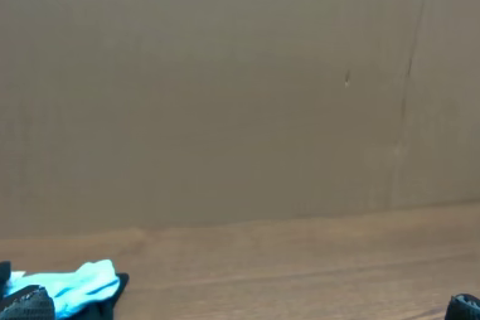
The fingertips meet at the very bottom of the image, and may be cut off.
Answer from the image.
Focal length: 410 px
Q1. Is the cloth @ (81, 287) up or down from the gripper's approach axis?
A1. down

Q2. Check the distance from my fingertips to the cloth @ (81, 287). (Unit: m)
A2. 0.40

